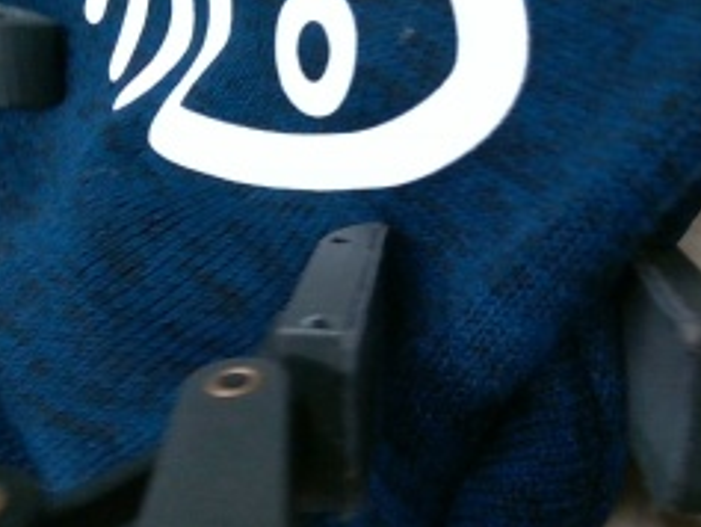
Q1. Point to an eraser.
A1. Eraser not found

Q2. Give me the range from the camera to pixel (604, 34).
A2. Approximately 8.1 centimetres

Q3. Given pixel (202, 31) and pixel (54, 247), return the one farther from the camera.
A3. Pixel (202, 31)

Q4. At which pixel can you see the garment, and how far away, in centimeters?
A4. (96, 241), 11.1 centimetres

